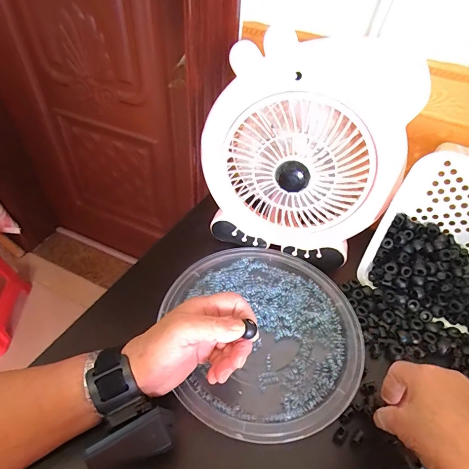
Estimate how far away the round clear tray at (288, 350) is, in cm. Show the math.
Endpoints: (157, 319), (358, 320)
True size ≈ 24.1 cm
Size in pixels = √((358 − 157)² + (320 − 319)²) = 201 px
Focal length ≈ 320 px
Distance = focal length × true size ÷ size in pixels = 320 × 24.1 ÷ 201 = 38.4 cm
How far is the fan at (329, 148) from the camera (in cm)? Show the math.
Endpoints: (387, 42), (321, 270)
True size ≈ 29.4 cm
Size in pixels = √((387 − 321)² + (270 − 42)²) = 237 px
Distance = focal length × true size ÷ size in pixels = 320 × 29.4 ÷ 237 = 39.7 cm
